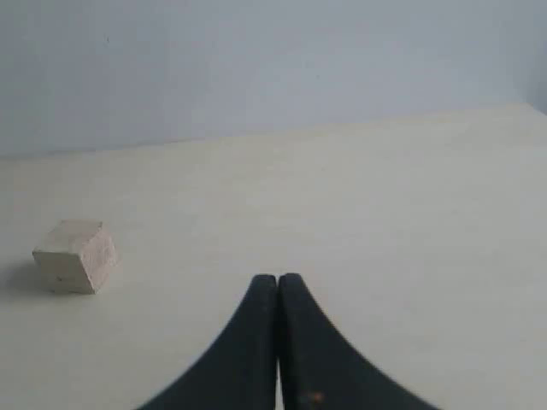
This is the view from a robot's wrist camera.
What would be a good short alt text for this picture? A lone pale block on a light tabletop, seen from above a dark gripper.
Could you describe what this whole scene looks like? A small pale tan block sits toward the left on a wide, mostly bare, light-colored surface. Behind it is a plain bluish-grey backdrop, and the dark tips of a gripper poke in at the bottom center.
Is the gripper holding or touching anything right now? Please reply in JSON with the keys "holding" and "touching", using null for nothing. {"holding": null, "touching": null}
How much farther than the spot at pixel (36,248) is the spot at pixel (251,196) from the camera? 13.2 cm.
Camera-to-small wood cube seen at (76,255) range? 38.5 cm.
